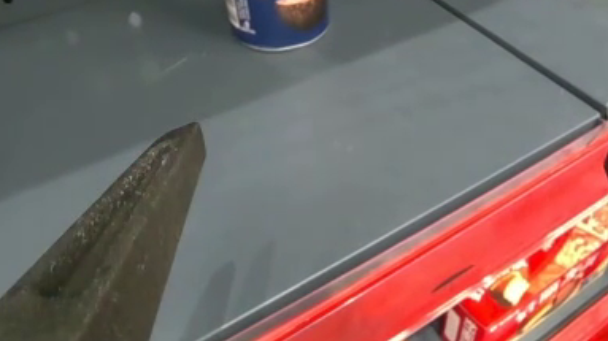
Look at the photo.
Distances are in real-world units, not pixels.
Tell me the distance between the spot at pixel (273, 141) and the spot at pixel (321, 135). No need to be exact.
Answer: Approximately 2 cm.
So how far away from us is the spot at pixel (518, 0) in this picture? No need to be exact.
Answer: Estimated at 32 cm.
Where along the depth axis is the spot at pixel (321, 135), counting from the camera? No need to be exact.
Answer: That's 26 cm.
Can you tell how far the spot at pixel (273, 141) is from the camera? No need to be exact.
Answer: I'd estimate 25 cm.
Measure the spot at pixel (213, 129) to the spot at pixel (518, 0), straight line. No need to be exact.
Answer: Straight line: 21 cm.
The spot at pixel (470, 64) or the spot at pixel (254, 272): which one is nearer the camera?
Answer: The spot at pixel (254, 272), it seems.
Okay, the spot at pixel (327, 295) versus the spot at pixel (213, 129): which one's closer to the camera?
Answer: Pretty sure it's the spot at pixel (327, 295).
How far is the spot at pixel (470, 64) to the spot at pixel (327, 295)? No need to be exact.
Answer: Roughly 16 cm.
